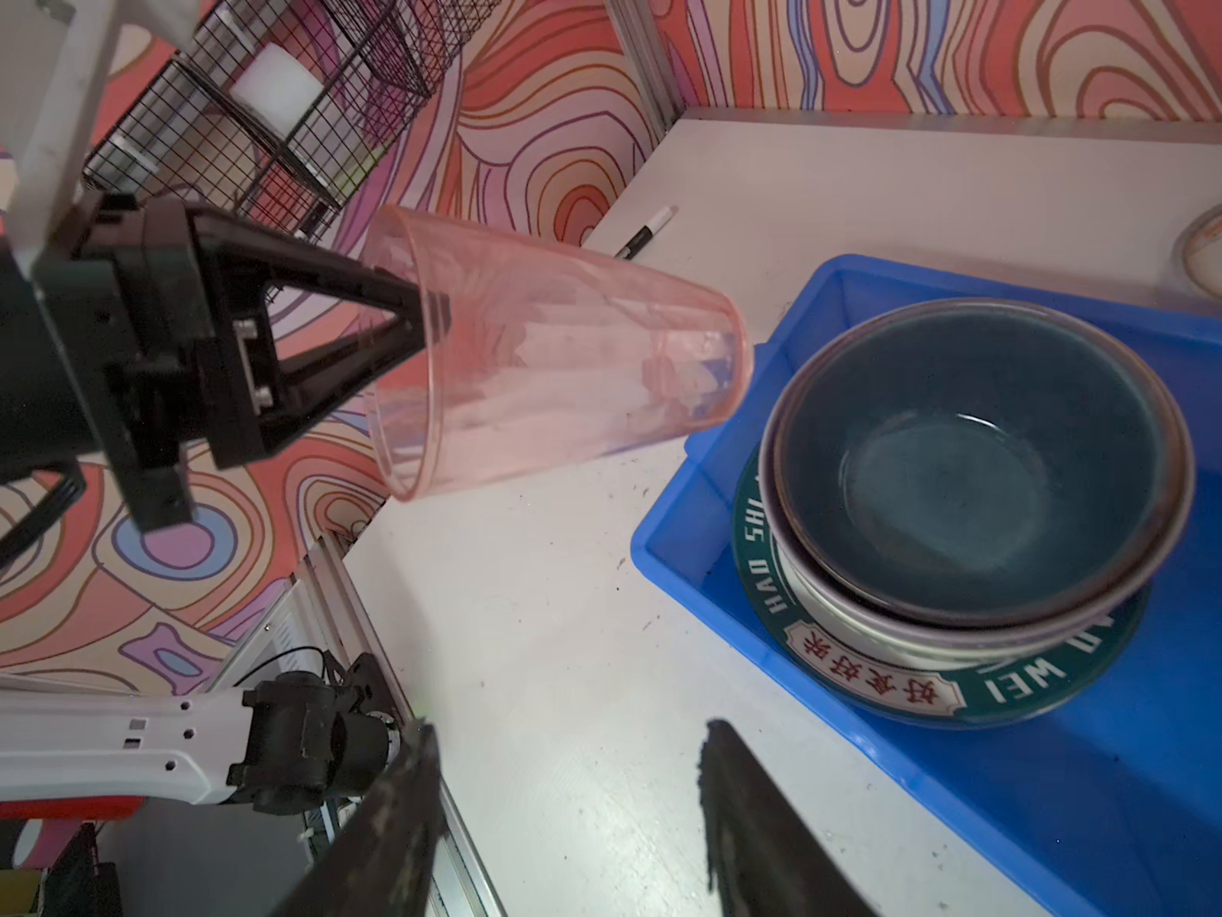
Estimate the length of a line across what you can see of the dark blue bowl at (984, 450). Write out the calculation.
Physical size ~ 13.9 cm
Opposite edges: (981, 301), (981, 626)
Apparent size = 626 - 301 = 325 px
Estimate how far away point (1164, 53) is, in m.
0.36
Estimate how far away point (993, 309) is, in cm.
23.5
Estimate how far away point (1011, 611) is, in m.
0.19
